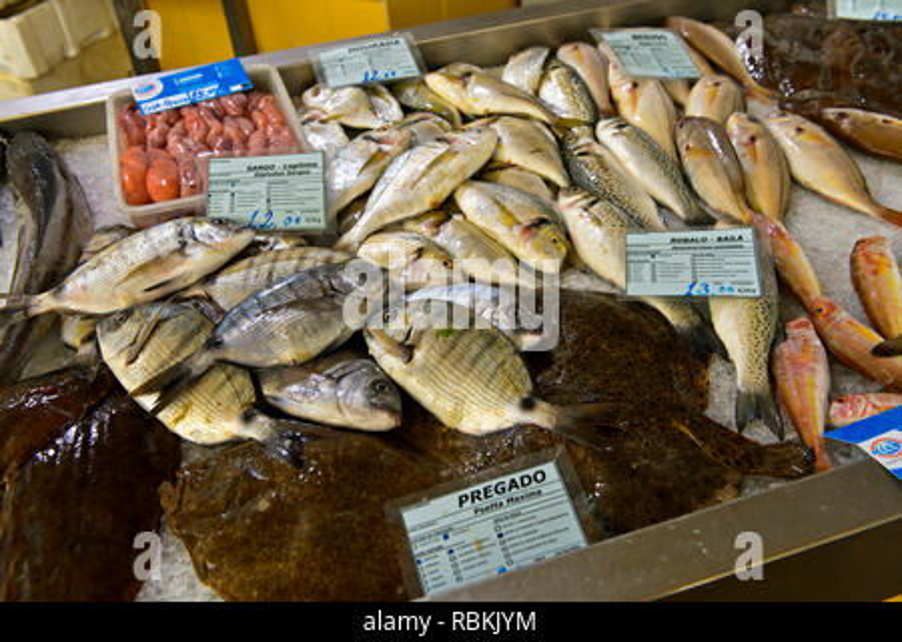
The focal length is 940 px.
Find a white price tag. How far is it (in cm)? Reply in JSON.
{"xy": [492, 528], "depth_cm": 84.0}
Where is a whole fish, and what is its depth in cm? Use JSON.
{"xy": [277, 326], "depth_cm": 94.5}
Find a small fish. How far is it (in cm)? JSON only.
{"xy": [750, 350], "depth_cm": 100.1}
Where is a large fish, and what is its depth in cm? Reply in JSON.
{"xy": [421, 181], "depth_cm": 114.5}
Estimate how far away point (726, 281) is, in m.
1.030
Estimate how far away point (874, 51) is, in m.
1.345
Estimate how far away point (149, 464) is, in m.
0.925
